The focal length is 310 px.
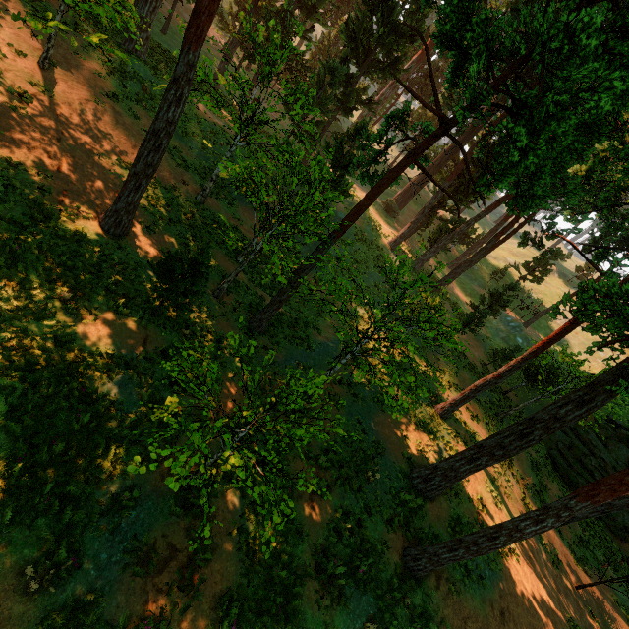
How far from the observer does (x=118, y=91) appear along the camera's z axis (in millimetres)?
19500

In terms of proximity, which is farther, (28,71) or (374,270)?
(374,270)

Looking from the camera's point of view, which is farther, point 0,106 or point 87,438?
point 0,106

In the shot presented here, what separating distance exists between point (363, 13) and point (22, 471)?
37.7 meters

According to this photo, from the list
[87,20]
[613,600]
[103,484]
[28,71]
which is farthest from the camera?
[87,20]

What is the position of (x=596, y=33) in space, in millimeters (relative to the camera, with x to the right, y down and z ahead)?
(7330, -7305, 8188)

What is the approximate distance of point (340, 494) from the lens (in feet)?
37.3

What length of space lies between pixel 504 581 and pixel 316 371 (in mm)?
11292

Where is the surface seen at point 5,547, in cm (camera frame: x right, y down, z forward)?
(-580, 438, 590)

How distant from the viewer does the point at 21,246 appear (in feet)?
32.1

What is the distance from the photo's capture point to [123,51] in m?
21.0

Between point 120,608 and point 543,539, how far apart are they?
20.1 m

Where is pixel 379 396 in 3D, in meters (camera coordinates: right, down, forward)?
(3.45, 4.33, 16.58)

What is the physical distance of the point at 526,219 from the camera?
29703 millimetres

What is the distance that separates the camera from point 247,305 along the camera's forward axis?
1661 centimetres

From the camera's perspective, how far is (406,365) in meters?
21.6

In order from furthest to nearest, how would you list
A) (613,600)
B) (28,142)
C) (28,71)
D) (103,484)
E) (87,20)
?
(87,20), (613,600), (28,71), (28,142), (103,484)

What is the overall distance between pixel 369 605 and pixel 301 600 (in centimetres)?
233

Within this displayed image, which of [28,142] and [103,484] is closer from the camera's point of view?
[103,484]

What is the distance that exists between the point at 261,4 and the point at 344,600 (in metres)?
49.3

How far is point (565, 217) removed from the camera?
15594 millimetres

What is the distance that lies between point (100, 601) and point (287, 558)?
4.47 metres

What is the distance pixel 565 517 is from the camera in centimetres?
830
